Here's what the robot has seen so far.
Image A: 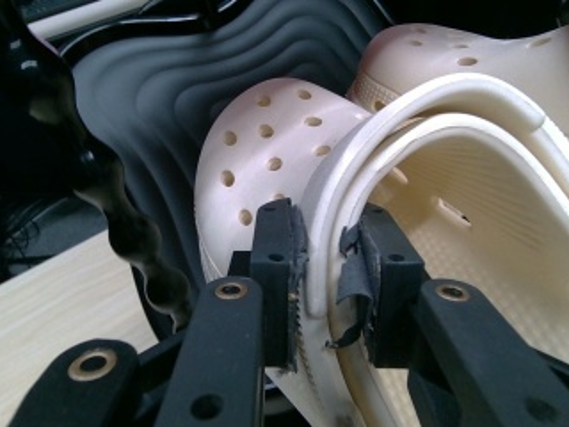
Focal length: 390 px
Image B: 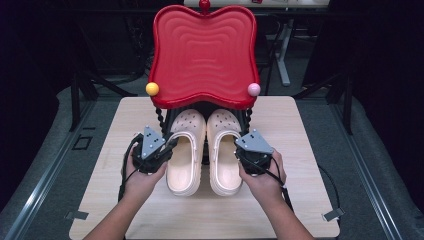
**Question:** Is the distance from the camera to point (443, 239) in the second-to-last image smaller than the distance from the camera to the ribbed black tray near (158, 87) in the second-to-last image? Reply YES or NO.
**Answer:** YES

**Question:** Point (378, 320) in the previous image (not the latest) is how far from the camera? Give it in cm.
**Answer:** ~7.8cm

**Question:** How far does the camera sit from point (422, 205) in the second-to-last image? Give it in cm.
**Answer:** ~18.2cm

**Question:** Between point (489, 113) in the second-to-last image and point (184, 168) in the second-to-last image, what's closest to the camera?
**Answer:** Point (489, 113) in the second-to-last image

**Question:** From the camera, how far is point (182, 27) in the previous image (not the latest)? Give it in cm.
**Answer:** ~31.0cm

